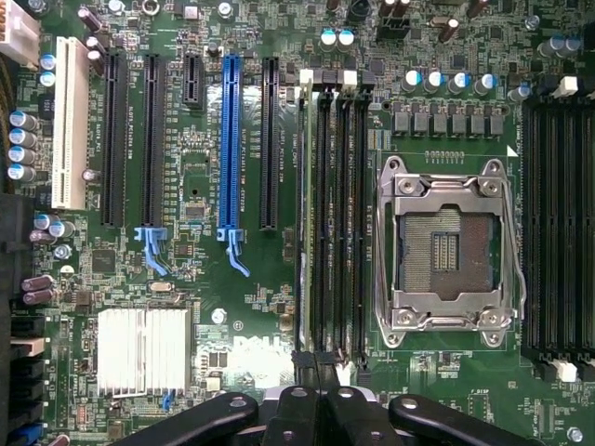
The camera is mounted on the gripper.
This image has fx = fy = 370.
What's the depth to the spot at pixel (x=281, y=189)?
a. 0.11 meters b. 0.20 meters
b.
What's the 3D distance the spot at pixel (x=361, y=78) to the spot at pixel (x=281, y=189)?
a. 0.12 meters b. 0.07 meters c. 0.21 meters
b.
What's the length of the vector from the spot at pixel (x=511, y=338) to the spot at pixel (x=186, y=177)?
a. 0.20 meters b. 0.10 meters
a.
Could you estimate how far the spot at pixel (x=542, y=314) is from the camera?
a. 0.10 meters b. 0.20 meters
b.
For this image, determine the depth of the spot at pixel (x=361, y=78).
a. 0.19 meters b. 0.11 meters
a.
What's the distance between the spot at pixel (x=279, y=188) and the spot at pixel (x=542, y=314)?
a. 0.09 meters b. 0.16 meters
b.
